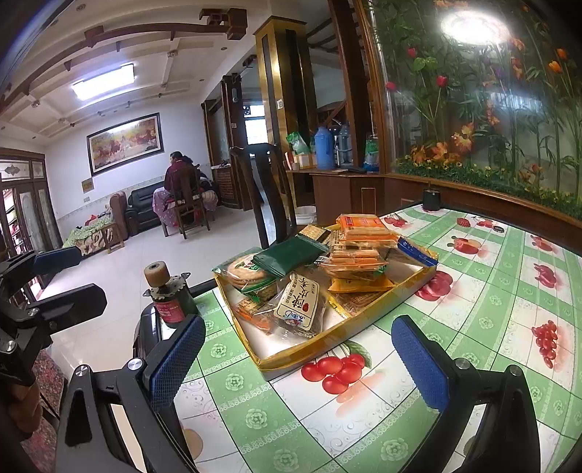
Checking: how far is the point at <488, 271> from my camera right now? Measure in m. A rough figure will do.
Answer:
0.27 m
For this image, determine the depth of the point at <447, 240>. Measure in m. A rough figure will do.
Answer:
0.40 m
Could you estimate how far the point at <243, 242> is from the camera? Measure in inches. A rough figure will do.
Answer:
102 in
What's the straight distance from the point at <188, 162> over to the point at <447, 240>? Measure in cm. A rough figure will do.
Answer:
326 cm
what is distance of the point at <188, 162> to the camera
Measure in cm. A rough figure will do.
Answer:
287 cm
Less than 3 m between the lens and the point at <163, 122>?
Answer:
Nope
